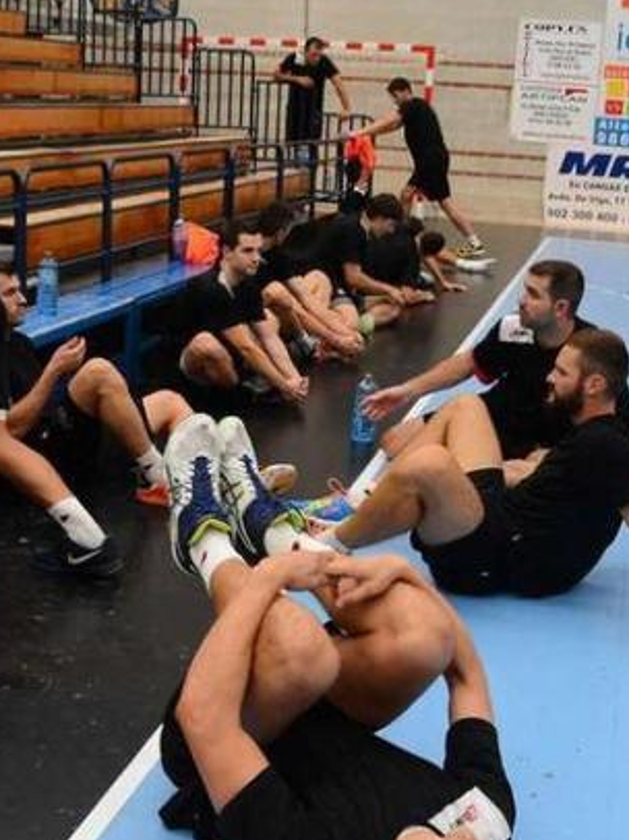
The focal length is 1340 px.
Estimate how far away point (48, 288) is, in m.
7.297
